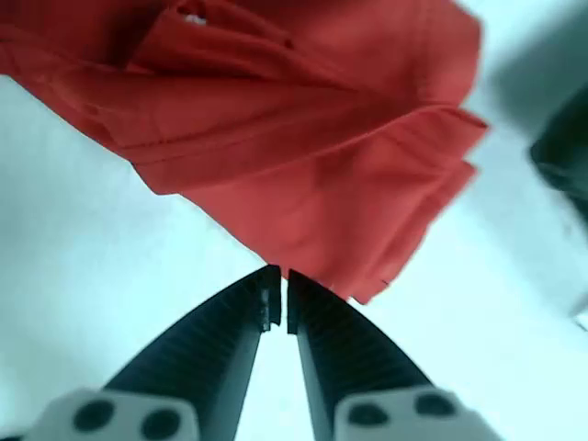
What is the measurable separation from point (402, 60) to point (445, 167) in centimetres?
4.4

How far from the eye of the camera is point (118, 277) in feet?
0.63

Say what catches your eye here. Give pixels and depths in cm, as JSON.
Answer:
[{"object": "red shirt", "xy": [277, 138], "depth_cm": 15.6}]

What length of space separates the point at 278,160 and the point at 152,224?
0.219 ft

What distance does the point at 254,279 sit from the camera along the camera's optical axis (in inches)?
5.09

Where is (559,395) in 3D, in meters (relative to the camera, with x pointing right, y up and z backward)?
(0.145, -0.097, -0.223)

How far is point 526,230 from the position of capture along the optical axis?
0.621 feet

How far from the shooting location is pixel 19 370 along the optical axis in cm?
21.1

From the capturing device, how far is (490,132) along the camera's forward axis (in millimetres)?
174

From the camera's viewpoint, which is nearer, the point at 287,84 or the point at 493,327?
the point at 287,84

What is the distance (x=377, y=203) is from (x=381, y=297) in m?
0.06

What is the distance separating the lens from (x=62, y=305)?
0.649 feet

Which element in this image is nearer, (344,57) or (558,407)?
(344,57)

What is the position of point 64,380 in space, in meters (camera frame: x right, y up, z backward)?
(-0.114, -0.085, -0.213)

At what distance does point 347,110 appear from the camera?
155mm

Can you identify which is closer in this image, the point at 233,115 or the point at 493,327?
the point at 233,115

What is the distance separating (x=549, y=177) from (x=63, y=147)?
0.19 meters

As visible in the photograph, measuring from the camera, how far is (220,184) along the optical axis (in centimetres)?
16.2
